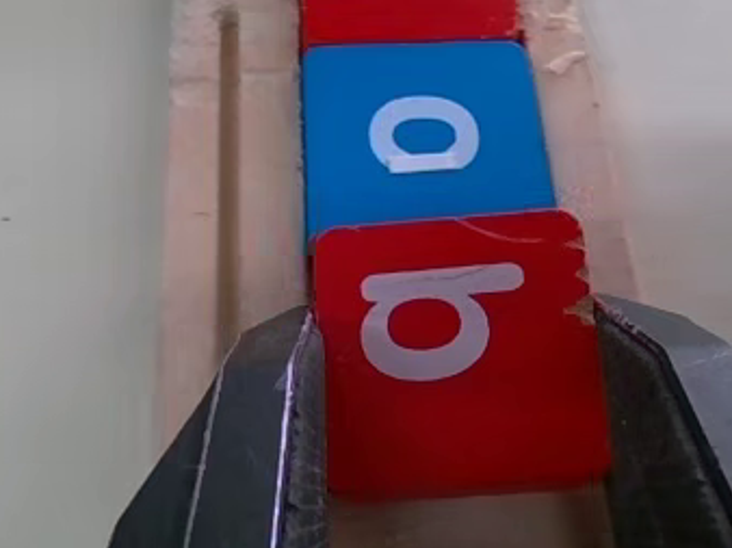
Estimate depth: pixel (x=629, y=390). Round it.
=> Around 8 cm
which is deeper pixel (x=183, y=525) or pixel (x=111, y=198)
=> Pixel (x=111, y=198)
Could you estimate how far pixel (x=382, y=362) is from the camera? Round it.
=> Around 9 cm
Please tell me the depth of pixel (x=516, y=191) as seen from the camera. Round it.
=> Around 11 cm
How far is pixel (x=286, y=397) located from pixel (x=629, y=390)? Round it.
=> Around 3 cm
